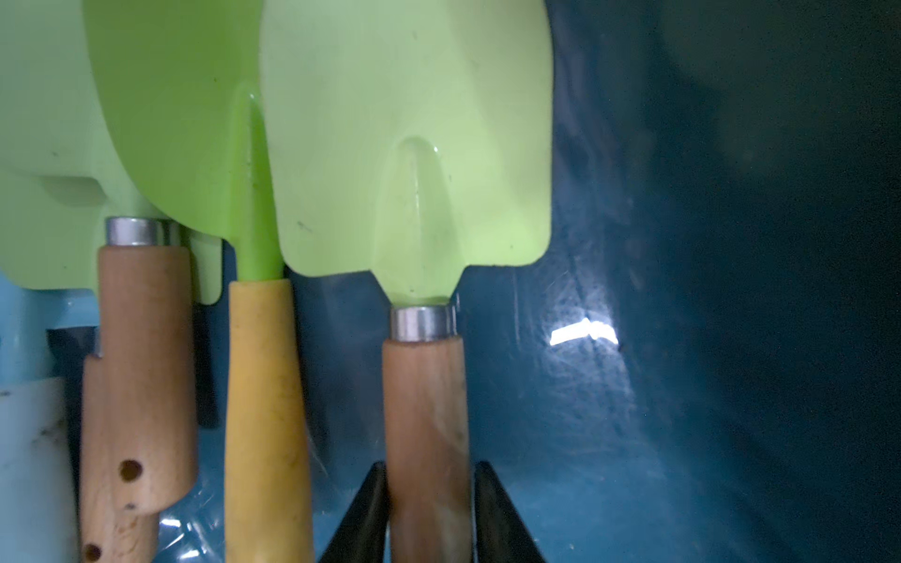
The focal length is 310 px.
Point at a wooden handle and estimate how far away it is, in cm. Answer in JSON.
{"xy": [141, 341], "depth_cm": 9.4}
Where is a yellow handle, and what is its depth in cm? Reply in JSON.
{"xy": [263, 390], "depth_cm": 9.1}
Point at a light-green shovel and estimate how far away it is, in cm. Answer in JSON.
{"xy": [409, 160], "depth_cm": 8.0}
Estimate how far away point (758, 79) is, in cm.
6.8
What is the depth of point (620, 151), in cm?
7.6
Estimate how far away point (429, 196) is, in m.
0.081
